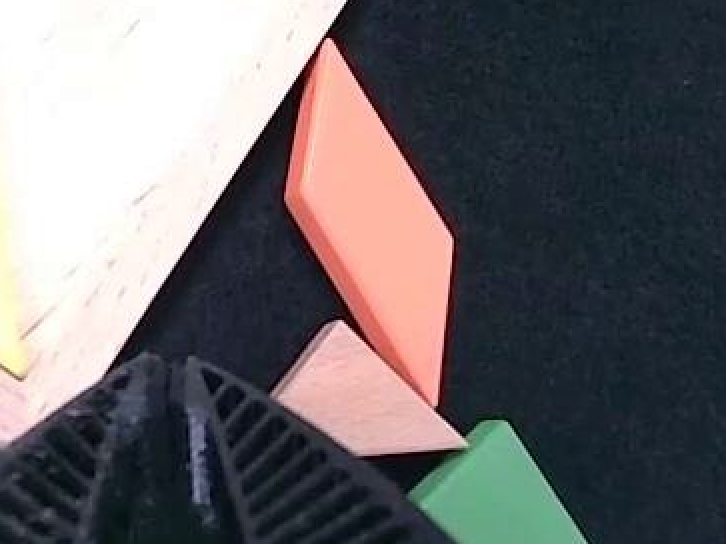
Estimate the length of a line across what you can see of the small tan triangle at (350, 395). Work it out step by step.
Actual size ≈ 2.8 cm
Edge pixels: (302, 354), (417, 453)
Size in pixels = √((417 − 302)² + (453 − 354)²) = 152 px
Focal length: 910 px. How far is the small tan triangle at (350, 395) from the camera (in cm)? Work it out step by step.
Depth = focal length × actual size / size in pixels = 910 × 2.8 / 152 = 16.8 cm
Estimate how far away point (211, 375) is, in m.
0.133
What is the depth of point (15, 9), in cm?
16.6
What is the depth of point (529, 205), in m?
0.202
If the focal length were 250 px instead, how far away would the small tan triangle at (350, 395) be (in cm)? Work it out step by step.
Depth = focal length × actual size / size in pixels = 250 × 2.8 / 152 = 4.6 cm
